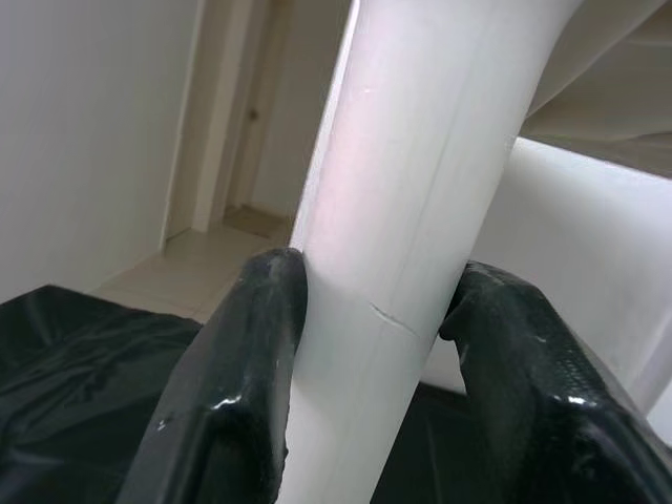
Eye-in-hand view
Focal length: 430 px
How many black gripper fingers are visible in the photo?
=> Two black gripper fingers are visible.
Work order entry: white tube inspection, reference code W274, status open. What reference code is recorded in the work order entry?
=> Reference code W274.
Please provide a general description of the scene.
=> A smooth white cylinder stands at a slant in the foreground, with a dark, glossy gripper finger on either side. Behind it are plain pale walls, a doorway and a light tiled floor. Dark material covers the lower left, and draped fabric hangs at the upper right.
Calculate the distance from the spot at pixel column 408, row 211 to the surface at column 417, row 106. I need it in cm. Number only.
=> 1.9
distance camera the spot at pixel column 408, row 211
I need it in cm. Number only.
=> 8.0
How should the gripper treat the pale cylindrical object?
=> It should hold the object with steady, moderate pressure and avoid stressing the marked area on its surface, which may be a crack or scratch.
